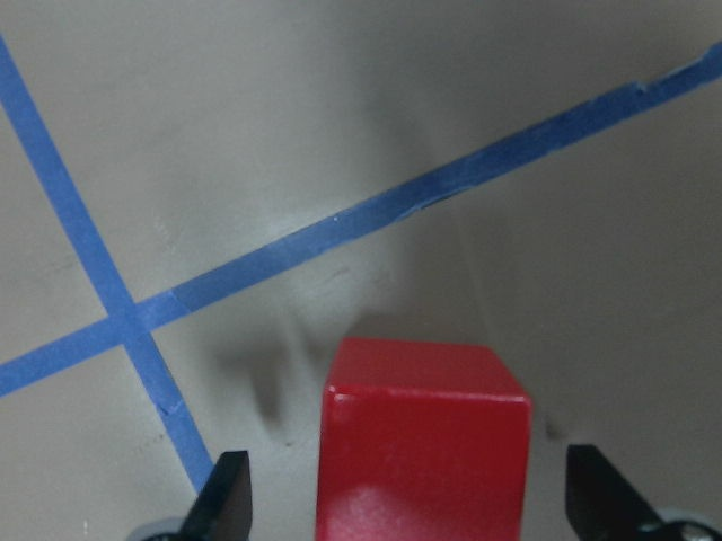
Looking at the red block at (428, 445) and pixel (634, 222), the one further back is pixel (634, 222).
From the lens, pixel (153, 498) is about 180 mm away.
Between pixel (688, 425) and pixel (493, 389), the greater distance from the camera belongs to pixel (688, 425).
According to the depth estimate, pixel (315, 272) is 169 mm from the camera.
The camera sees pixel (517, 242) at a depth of 165 mm.
